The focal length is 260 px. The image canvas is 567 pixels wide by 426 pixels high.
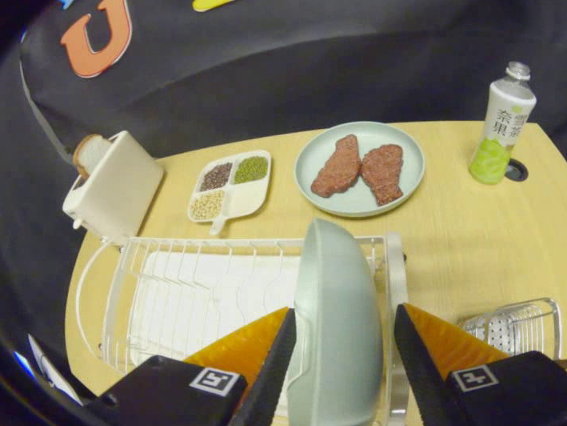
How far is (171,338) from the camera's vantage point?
1.088 feet

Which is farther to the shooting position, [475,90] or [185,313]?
[475,90]

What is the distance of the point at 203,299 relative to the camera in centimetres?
35.7

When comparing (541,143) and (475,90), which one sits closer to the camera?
(541,143)

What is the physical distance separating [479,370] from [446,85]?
634 millimetres

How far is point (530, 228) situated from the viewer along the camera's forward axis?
0.253 m

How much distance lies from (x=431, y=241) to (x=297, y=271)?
0.626 ft

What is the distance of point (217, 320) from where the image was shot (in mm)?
330

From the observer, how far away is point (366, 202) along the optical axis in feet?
1.249

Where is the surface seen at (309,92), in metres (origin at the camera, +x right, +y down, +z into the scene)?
(0.044, -0.315, 0.529)

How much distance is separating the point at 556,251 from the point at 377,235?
29.7 centimetres

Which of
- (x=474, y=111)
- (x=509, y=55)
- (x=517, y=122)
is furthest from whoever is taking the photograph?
(x=474, y=111)

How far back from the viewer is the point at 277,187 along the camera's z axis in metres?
0.466

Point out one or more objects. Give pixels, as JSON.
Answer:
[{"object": "pale green round plate", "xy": [337, 332]}, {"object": "white wire dish rack", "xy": [185, 291]}]

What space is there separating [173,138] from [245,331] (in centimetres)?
72.5

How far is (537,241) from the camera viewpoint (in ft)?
0.778

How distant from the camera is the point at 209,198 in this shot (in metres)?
0.493

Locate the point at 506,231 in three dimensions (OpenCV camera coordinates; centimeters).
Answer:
(31.7, 3.3, 26.8)
